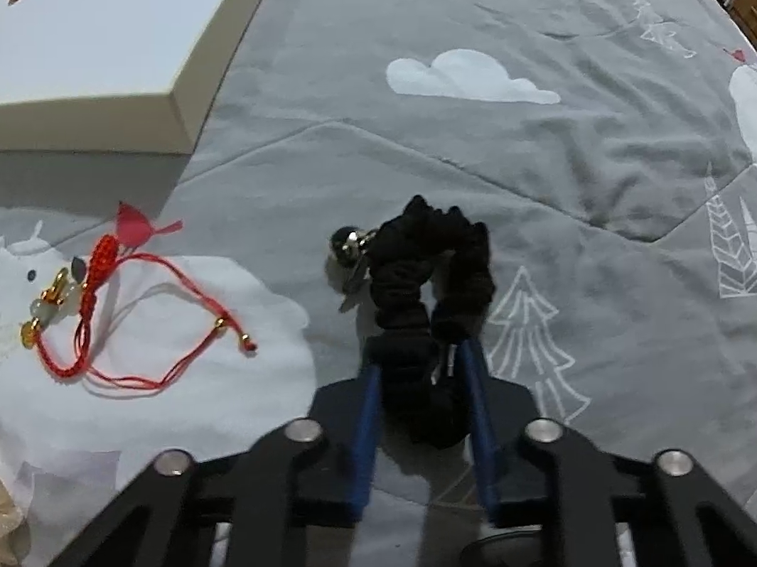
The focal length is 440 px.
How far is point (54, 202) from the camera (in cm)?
13.3
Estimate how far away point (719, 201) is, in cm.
19.0
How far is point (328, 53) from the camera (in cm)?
19.2
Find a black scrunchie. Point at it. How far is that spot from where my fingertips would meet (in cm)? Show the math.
Where the fingertips would meet: pixel (424, 354), depth ≈ 12.9 cm
Black scrunchie: pixel (405, 246), depth ≈ 12.8 cm
Ahead = object depth - fingertip depth = 12.8 - 12.9 = -0.1 cm
Right of the fingertips ≈ -0.5 cm
Down from the fingertips ≈ -3.3 cm
Distance = √(ahead² + right² + down²) = √((-0.1)² + (-0.5)² + (-3.3)²) = 3.3 cm
